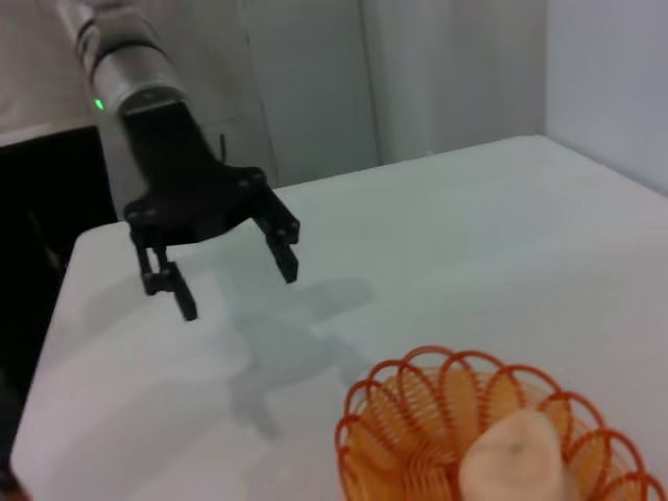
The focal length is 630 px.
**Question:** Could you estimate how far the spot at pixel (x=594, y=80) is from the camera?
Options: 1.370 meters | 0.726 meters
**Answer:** 0.726 meters

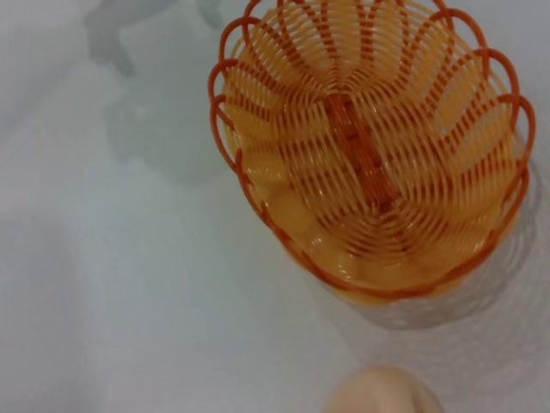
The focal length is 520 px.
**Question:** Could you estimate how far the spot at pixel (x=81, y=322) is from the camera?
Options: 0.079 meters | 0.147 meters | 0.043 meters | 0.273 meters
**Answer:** 0.273 meters

